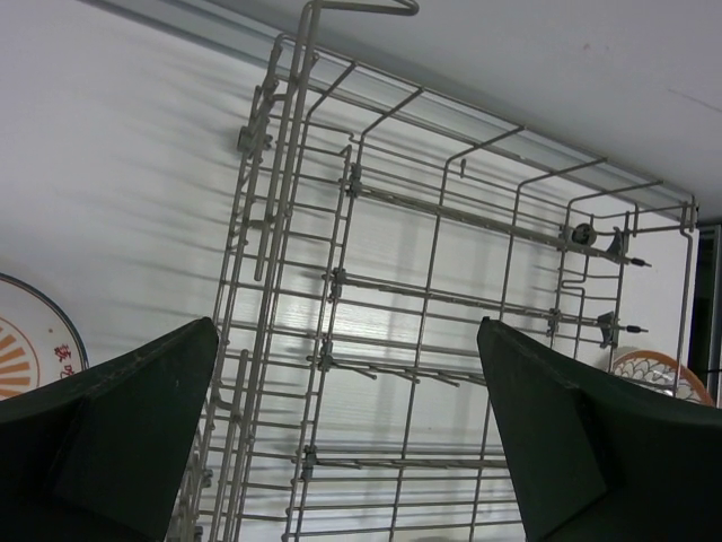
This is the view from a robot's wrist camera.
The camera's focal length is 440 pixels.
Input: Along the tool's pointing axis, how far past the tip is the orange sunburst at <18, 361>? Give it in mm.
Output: About 105 mm along the axis.
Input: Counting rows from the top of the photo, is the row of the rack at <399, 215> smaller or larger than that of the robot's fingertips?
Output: The row number is smaller for the rack at <399, 215>.
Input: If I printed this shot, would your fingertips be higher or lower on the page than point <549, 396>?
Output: In the shot, the fingertips appear higher than point <549, 396>.
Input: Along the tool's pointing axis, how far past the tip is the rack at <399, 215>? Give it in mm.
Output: About 311 mm along the axis.
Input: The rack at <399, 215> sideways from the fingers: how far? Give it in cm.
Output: Something like 5.1 cm right.
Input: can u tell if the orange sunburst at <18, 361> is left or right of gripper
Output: That's left.
